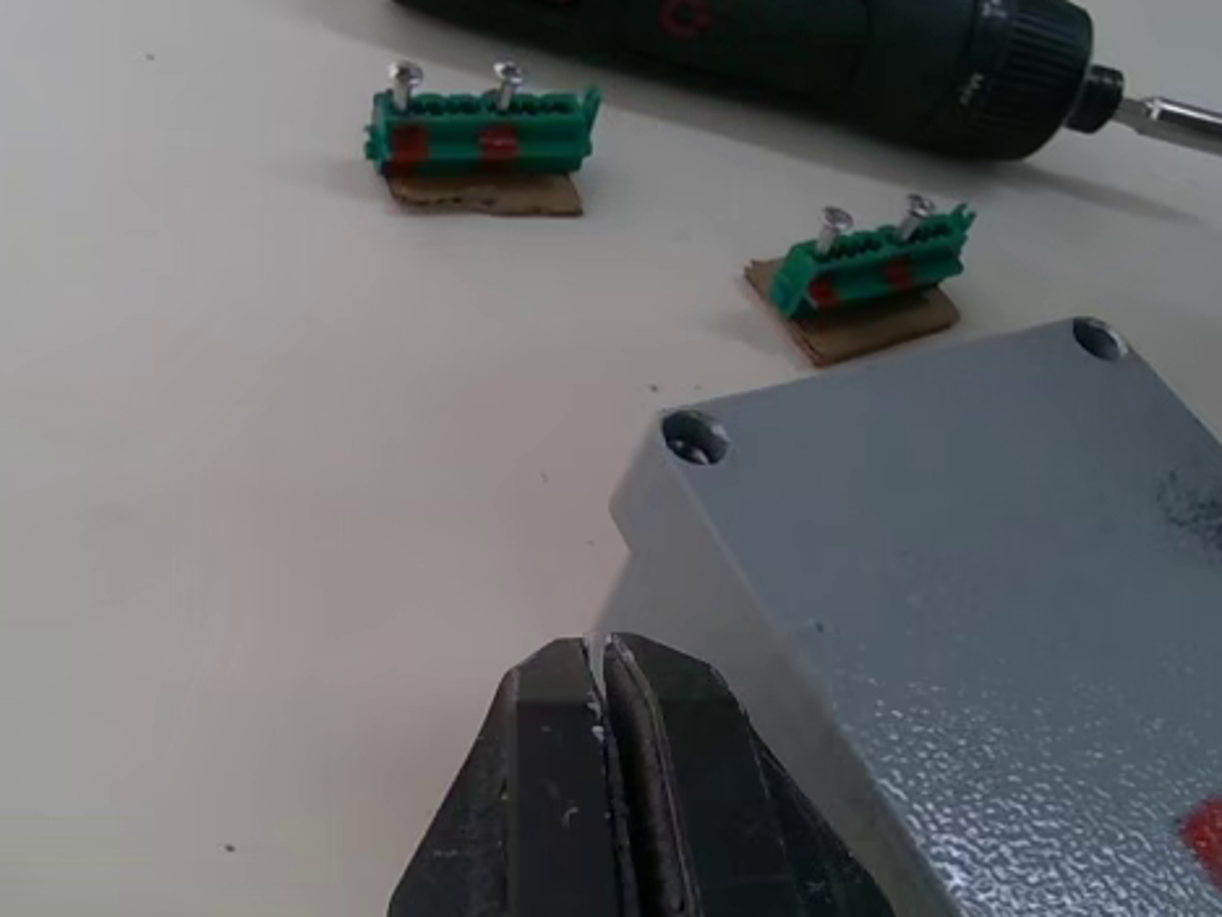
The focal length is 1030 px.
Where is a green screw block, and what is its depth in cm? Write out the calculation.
Location: (868, 265)
Edges: (865, 230), (880, 296)
Apparent size = sqrt((880 - 865)**2 + (296 - 230)**2) = 68 px
True size ~ 1.4 cm
Depth = focal length * true size / apparent size = 1030 * 1.4 / 68 = 21.2 cm
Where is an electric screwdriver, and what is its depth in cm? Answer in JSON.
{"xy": [943, 56], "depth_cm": 23.3}
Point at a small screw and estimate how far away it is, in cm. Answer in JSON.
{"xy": [507, 69], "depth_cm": 20.1}
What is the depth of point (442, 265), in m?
0.201
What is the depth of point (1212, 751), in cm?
10.5
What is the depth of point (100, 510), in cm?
15.4
